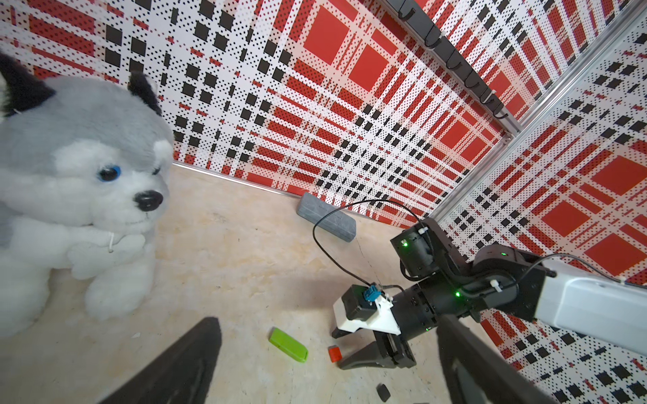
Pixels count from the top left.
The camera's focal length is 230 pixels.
> So how far is the point at <233, 348> from the point at <144, 227> (cm)?
roughly 18.3 centimetres
> Find the distance between the point at <347, 256> and the camera. [cm]
roughly 54.9 centimetres
> what depth is the point at <493, 93> at
[cm]
roughly 57.8 centimetres
> What depth would a depth sensor at the camera report for the point at <160, 38> (cm)?
roughly 37.8 centimetres
> How far back from the lens is the point at <233, 348> (cm)?
roughly 28.9 centimetres
> Depth difference? the point at <485, 169> vs. the point at <239, 67>. [cm]
roughly 35.1 centimetres
